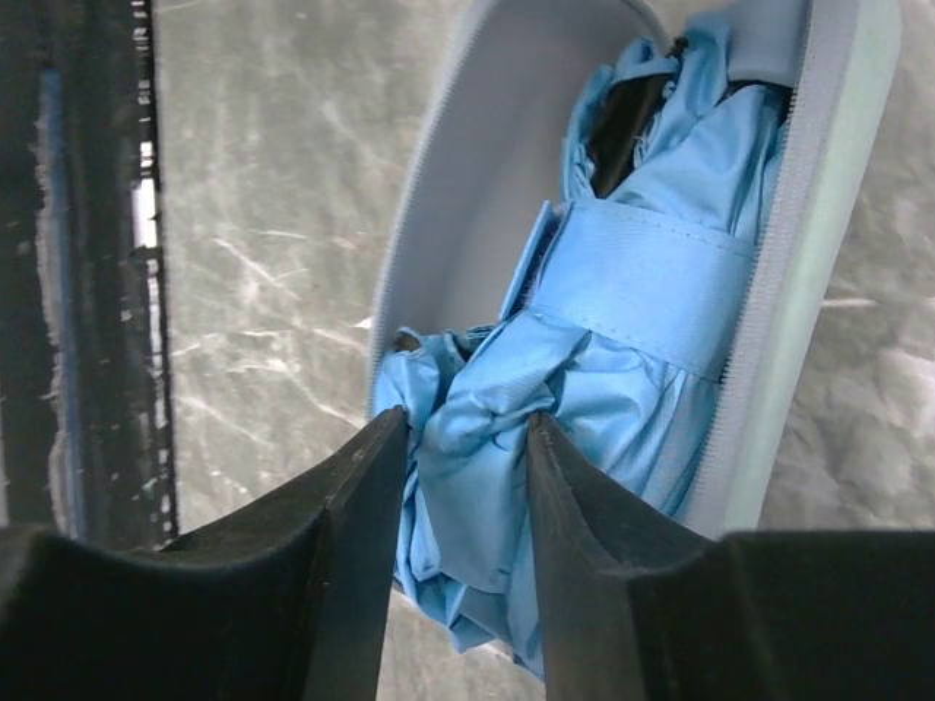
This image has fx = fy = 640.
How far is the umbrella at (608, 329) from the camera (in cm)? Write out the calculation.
Physical span: about 14.4 cm
Edges: (408, 595), (788, 92)
Span in the image = sqrt((788 - 408)^2 + (595 - 92)^2) = 630 px
Distance from the camera = focal length * physical span / span in the image = 640 * 14.4 / 630 = 14.6 cm
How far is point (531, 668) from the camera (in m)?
0.15
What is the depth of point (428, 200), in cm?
17.6
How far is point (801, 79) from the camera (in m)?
0.12
